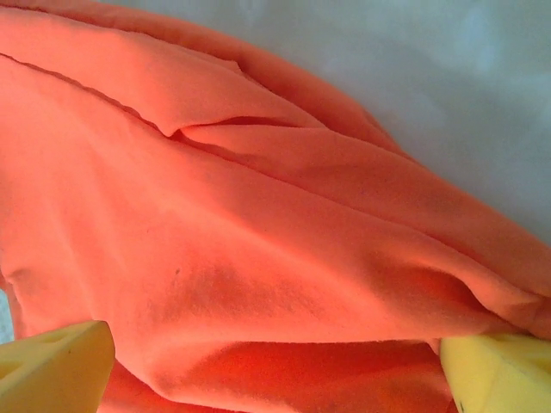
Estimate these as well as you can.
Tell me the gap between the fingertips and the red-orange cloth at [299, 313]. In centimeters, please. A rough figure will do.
roughly 1 centimeter
